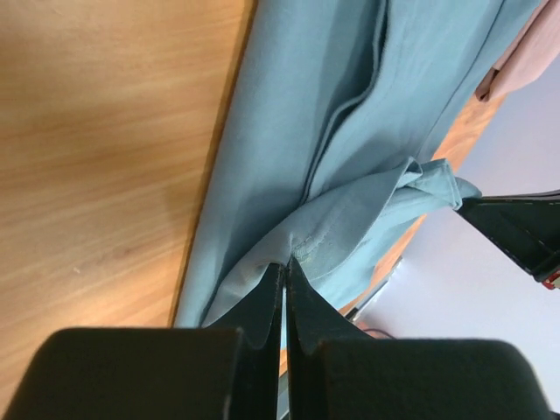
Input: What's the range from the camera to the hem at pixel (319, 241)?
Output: 6.7 inches or so.
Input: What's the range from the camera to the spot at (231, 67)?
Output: 4.2 inches or so.
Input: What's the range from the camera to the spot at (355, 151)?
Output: 7.6 inches or so.
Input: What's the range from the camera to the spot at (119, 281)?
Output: 5.0 inches or so.
